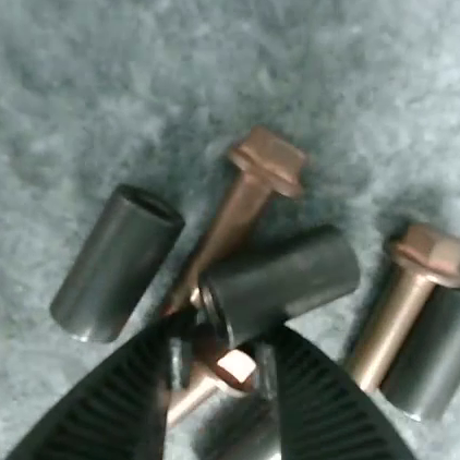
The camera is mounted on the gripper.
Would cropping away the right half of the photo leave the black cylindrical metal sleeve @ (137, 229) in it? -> Yes.
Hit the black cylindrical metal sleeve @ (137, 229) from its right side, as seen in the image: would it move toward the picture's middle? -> No.
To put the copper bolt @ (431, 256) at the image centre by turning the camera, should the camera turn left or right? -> Right.
